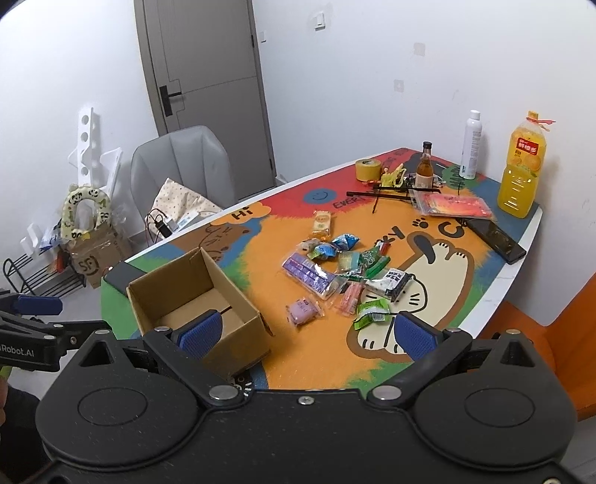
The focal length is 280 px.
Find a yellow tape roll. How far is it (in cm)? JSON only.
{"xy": [367, 168], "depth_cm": 79.6}
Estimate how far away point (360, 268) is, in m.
0.50
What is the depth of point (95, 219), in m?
1.44
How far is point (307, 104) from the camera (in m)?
1.59
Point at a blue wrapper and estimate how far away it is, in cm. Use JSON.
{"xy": [346, 241], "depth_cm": 55.9}
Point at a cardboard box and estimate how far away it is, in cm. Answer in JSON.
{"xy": [106, 247], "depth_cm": 153.0}
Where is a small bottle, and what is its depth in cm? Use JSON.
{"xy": [472, 135], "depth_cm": 71.0}
